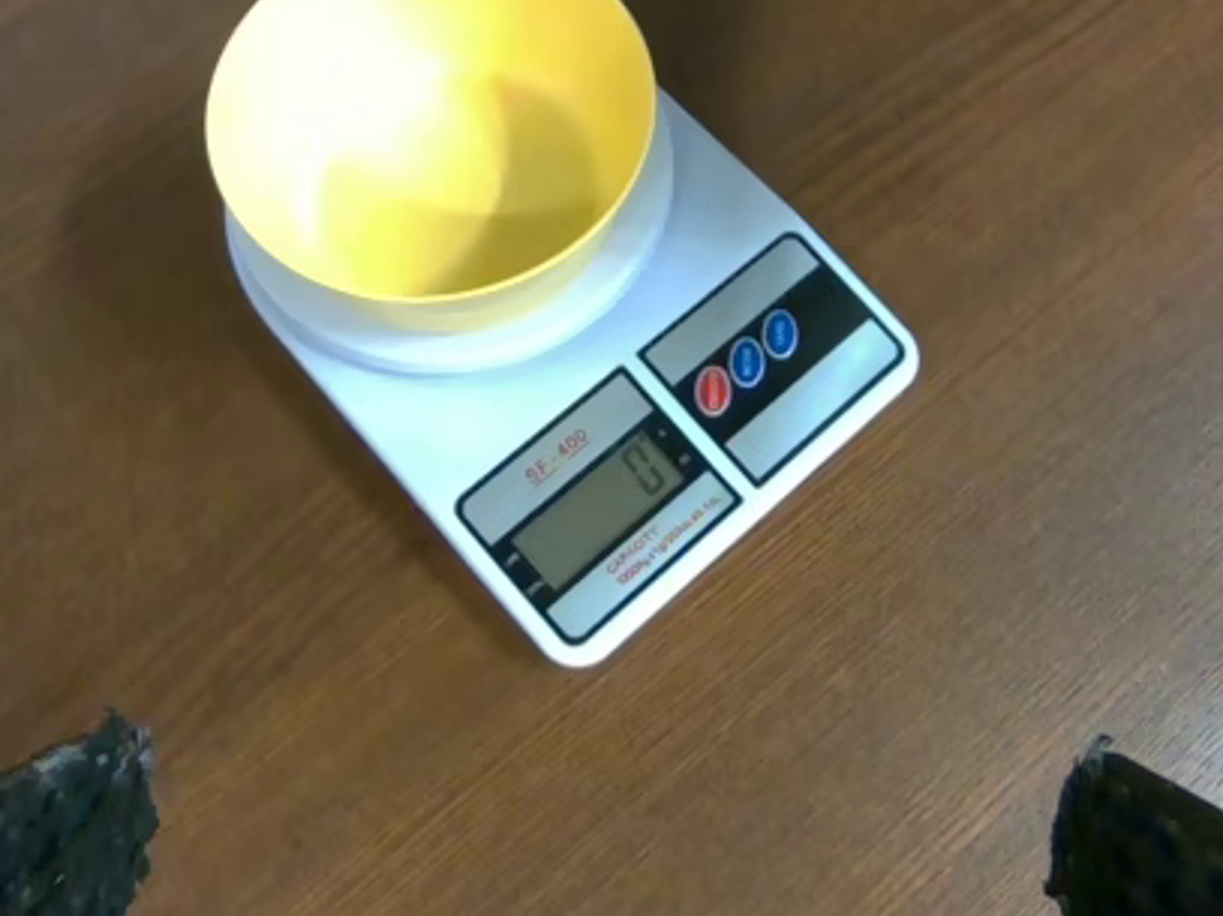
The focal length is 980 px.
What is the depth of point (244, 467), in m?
0.314
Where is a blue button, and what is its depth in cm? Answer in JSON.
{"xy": [779, 325], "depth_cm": 30.9}
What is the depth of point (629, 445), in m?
0.295
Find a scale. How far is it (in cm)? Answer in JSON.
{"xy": [593, 433], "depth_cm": 29.5}
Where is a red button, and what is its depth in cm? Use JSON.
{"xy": [713, 379], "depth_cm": 30.2}
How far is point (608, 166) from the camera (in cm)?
29.4
